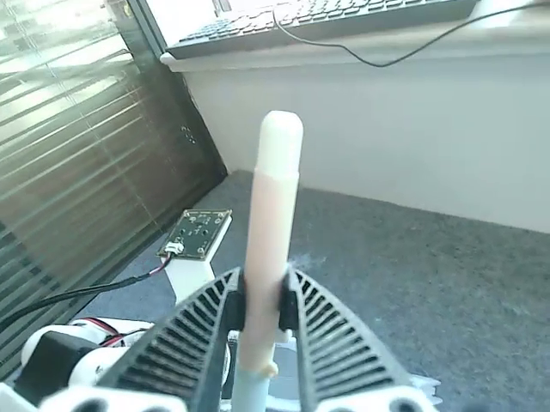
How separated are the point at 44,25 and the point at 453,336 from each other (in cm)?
72.0

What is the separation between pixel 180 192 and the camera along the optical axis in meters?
0.83

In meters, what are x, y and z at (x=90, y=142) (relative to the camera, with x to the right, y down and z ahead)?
(-0.339, -0.111, 0.677)

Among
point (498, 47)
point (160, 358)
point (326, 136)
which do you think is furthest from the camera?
point (326, 136)

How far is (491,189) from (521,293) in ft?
0.44

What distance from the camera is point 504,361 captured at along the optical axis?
0.39 m

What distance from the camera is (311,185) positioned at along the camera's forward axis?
2.362 ft

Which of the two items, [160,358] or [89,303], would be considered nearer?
[160,358]

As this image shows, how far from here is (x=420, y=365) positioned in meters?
0.41

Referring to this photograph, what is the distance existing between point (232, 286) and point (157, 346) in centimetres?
3.5

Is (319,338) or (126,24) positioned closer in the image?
(319,338)

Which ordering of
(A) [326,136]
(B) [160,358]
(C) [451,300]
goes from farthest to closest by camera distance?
1. (A) [326,136]
2. (C) [451,300]
3. (B) [160,358]

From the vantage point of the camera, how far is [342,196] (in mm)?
677

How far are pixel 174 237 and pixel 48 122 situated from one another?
51.6 cm

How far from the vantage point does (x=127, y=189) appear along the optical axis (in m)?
0.74

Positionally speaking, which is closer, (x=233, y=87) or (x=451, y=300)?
(x=451, y=300)

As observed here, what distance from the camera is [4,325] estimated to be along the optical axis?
62.2 cm

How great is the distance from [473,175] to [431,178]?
0.06 meters

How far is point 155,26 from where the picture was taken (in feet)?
2.23

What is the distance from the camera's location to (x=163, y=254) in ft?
0.79

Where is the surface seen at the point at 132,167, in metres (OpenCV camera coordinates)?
(-0.291, -0.074, 0.740)

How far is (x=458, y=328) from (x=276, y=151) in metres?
0.41

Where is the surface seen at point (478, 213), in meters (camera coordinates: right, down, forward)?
(0.266, 0.009, 0.537)
